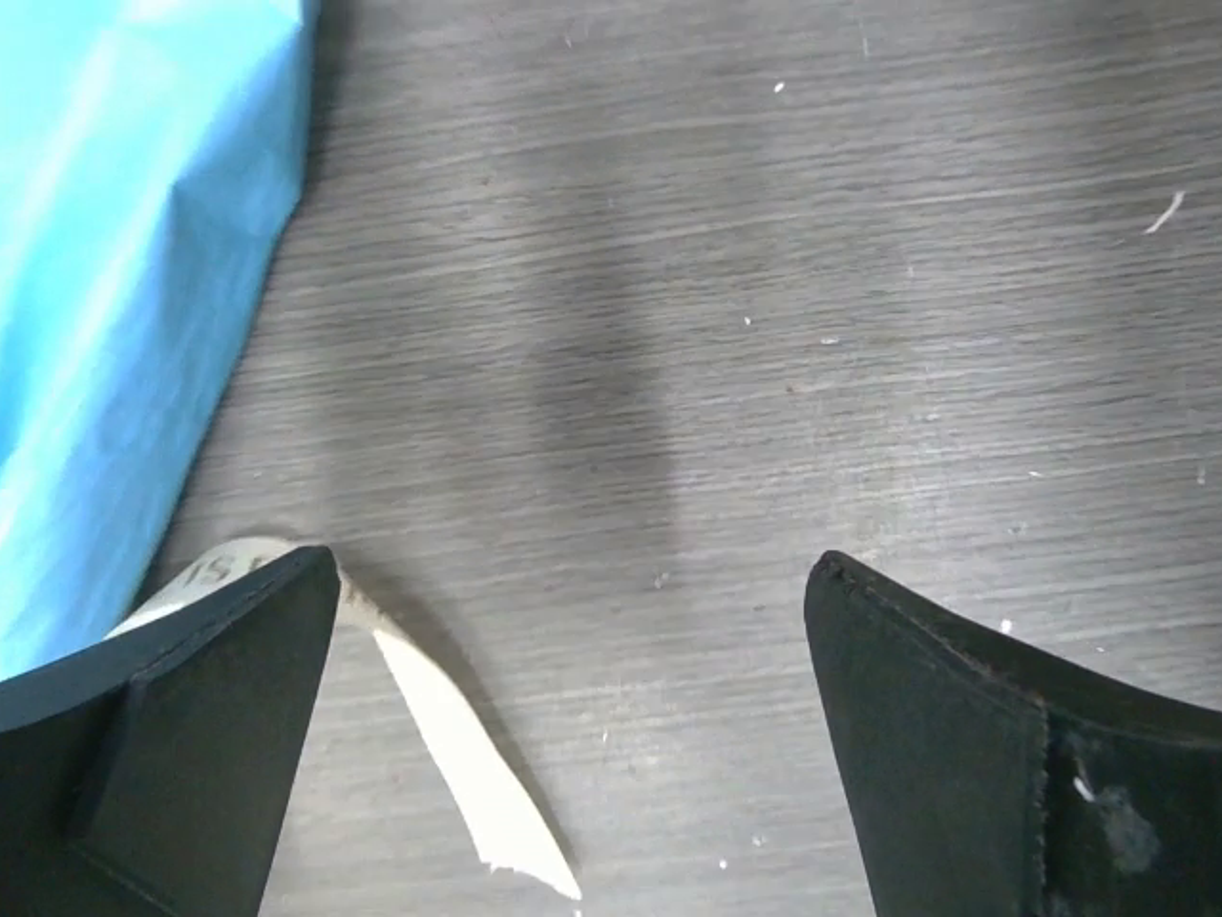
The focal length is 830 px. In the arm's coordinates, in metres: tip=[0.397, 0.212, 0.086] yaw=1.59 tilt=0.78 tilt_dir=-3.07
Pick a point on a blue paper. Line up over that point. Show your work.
Blue paper: at (41, 151)
Spot straight below the gripper: (582, 510)
Gap right in the image ≈ -0.109 m
Gap up in the image ≈ 0.082 m
Image right, in the arm's axes = (cos(yaw), sin(yaw)) = (cos(1.59), sin(1.59)) = (-0.019, 1.000)
Image up, in the arm's axes = (-sin(yaw), cos(yaw)) = (-1.000, -0.019)
Move = gap right × image right + gap up × image up = -0.109 × (-0.019, 1.000) + 0.082 × (-1.000, -0.019) = (-0.080, -0.111) m
Target = tip + move = (0.397, 0.212) + (-0.080, -0.111) = (0.317, 0.101) m
Distance to move = √((-0.080)² + (-0.111)²) = 0.137 m
Already lined up (within 0.02 m)? 0.137 ≥ 0.02, so no
